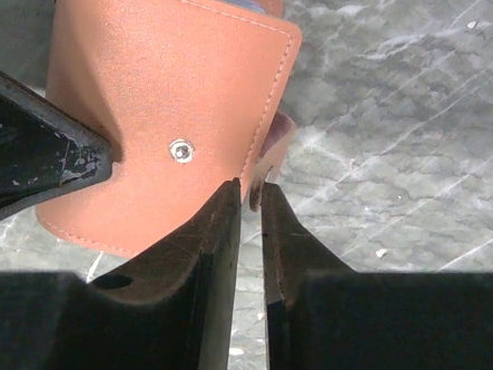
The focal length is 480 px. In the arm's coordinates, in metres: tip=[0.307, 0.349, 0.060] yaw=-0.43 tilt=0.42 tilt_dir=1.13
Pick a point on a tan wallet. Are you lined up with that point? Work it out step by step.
Tan wallet: pixel (175, 48)
Spot straight below the gripper: (251, 161)
Error right in the picture ~ -0.023 m
Error up in the picture ~ 0.040 m
Picture right, in the arm's axes = (cos(yaw), sin(yaw)) = (cos(-0.43), sin(-0.43)) = (0.909, -0.417)
Picture up, in the arm's axes = (-sin(yaw), cos(yaw)) = (0.417, 0.909)
Move = error right * picture right + error up * picture up = -0.023 * (0.909, -0.417) + 0.040 * (0.417, 0.909) = (-0.004, 0.046) m
Target = tip + move = (0.307, 0.349) + (-0.004, 0.046) = (0.303, 0.395) m
Length of the move = sqrt((-0.004)**2 + 0.046**2) = 0.046 m
Lined up (within 0.02 m)? 0.046 >= 0.02, so no
